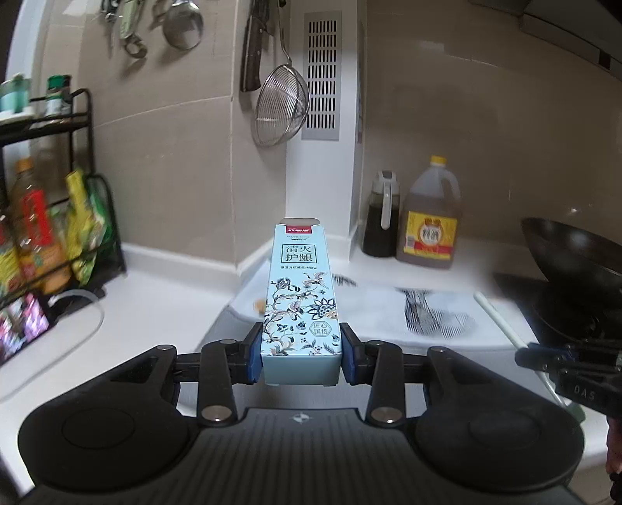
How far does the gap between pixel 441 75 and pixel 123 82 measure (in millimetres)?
729

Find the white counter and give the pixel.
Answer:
(156, 307)

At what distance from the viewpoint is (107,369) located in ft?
1.05

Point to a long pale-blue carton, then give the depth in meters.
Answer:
[301,299], 0.157 meters

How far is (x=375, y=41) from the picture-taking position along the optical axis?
0.57 metres

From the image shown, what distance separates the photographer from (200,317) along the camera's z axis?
452 millimetres

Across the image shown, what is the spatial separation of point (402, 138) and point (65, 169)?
2.817 ft

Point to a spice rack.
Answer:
(51,202)

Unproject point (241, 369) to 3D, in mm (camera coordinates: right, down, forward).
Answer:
(-23, 40, 97)

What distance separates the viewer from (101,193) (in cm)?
49.4

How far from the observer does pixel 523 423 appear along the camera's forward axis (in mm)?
45

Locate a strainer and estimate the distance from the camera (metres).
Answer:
(280, 109), 0.456 metres

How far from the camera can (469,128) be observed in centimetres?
58.9

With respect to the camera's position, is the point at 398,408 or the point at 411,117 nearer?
the point at 398,408

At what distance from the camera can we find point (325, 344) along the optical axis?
5.13 inches

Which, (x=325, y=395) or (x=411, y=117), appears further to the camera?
(x=411, y=117)

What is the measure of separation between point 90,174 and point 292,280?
58.9cm

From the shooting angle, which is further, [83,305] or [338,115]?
[338,115]

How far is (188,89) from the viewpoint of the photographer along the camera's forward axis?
386 millimetres

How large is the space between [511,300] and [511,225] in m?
0.29

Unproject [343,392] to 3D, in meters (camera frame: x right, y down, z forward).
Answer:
(0.045, 0.159, 0.316)
